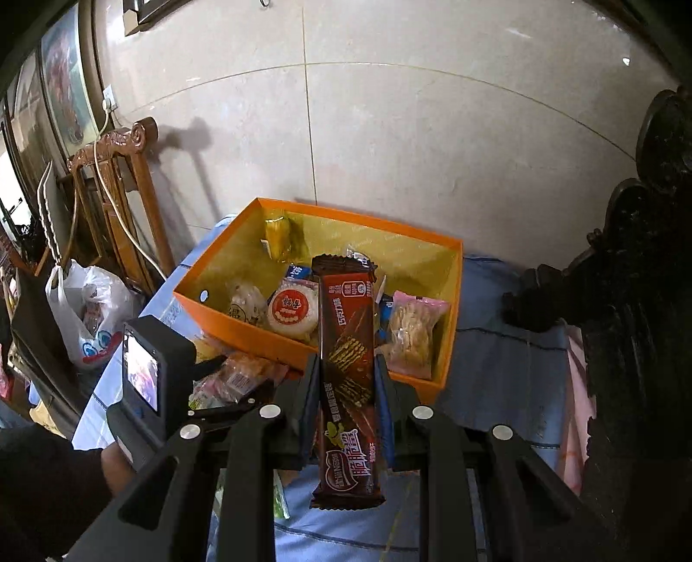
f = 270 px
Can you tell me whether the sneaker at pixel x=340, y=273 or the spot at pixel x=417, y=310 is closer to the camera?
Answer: I don't see a sneaker.
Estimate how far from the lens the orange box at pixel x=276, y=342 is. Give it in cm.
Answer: Approximately 26.3 centimetres
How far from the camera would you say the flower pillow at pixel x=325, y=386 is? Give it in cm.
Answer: I can't see the flower pillow here.
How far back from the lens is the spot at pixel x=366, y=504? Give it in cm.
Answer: Approximately 9.2 centimetres
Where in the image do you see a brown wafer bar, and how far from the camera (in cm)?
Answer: x=347, y=372, 11.2 centimetres
